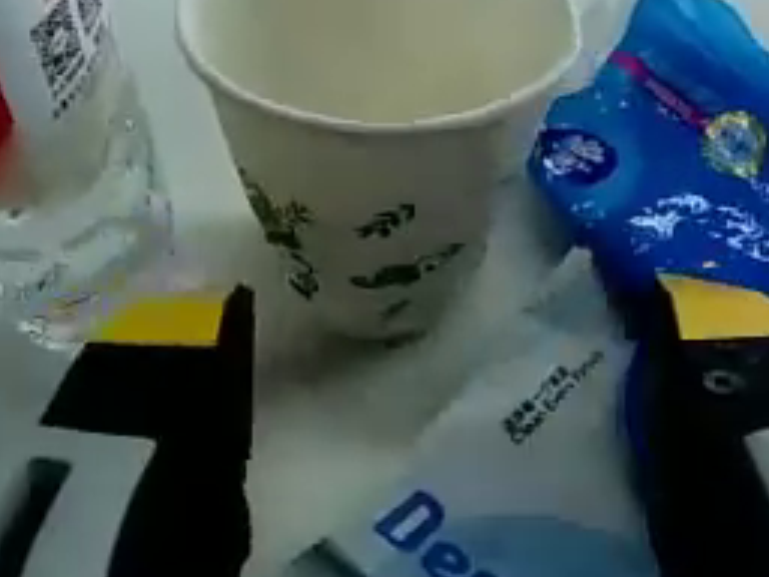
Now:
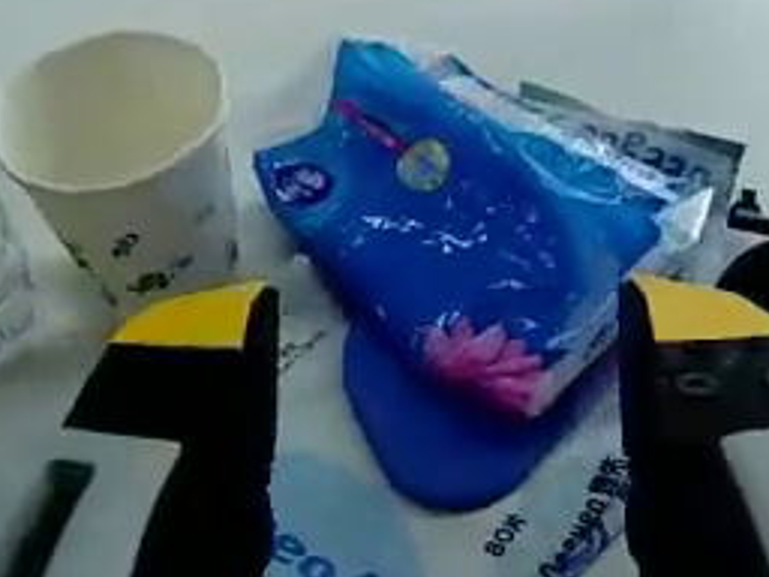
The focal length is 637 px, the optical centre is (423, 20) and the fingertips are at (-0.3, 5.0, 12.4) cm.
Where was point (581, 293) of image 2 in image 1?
out of view
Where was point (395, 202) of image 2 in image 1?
[699, 187]
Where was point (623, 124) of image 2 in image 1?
out of view
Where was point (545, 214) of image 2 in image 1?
out of view
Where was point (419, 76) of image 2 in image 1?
[739, 32]
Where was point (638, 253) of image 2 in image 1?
out of view
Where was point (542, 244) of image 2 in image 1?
out of view
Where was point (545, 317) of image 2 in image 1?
out of view
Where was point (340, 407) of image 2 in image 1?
[618, 461]
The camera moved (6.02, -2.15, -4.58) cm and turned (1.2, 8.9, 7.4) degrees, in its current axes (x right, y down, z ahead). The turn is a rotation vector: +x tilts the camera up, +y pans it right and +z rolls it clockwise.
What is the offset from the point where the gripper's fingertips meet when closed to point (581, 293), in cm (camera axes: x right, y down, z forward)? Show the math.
Same point in image 1: out of view, so can't triangulate
Depth ≈ 15.6 cm
Right of the camera ≈ 4.2 cm
Down from the camera ≈ 7.3 cm
Offset = (right, down, depth) - fingertips = (4.2, 7.3, 15.6) - (-0.3, 5.0, 12.4) = (4.5, 2.3, 3.2) cm
Between the fingers? no
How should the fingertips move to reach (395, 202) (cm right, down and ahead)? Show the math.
Same point in image 1: (699, 187)
Lens distortion: too large to triangulate
Depth ≈ 20.0 cm
Right of the camera ≈ -0.9 cm
Down from the camera ≈ 5.9 cm
Offset = (right, down, depth) - fingertips = (-0.9, 5.9, 20.0) - (-0.3, 5.0, 12.4) = (-0.6, 0.9, 7.6) cm
Between the fingers? no
